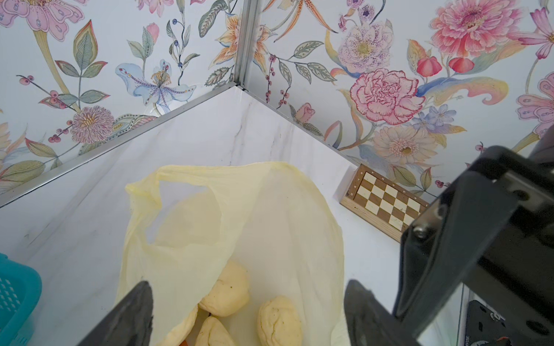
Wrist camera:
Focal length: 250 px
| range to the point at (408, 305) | 117 millimetres |
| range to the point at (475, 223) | 118 millimetres |
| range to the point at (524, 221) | 132 millimetres |
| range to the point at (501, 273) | 143 millimetres |
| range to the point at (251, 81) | 821 millimetres |
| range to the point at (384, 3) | 527 millimetres |
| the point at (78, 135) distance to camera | 474 millimetres |
